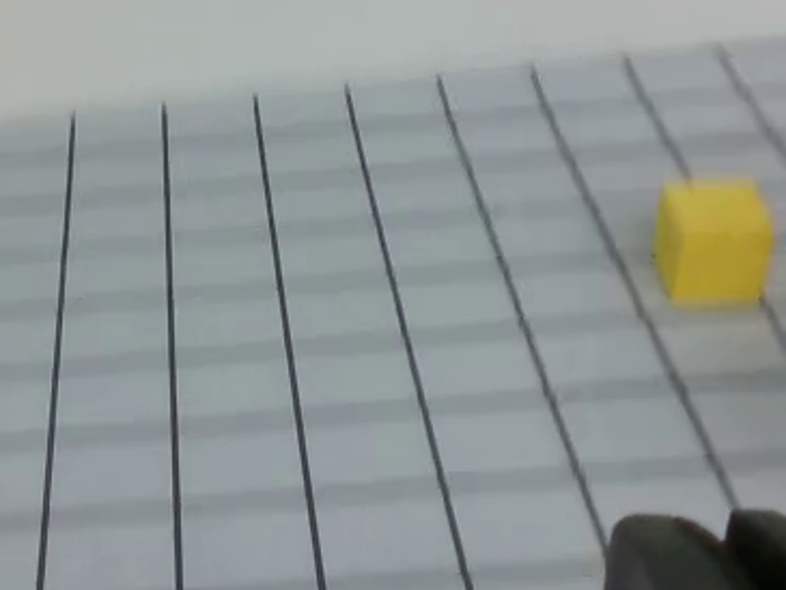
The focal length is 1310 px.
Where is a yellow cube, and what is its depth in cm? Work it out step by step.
Location: (711, 244)
Opposite edges: (713, 181), (713, 302)
Size in pixels = 302 - 181 = 121 px
Actual size ≈ 5.1 cm
Depth = focal length · actual size / size in pixels = 1310 · 5.1 / 121 = 55.2 cm
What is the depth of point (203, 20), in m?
0.69
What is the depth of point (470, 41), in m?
0.71
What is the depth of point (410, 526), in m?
0.47
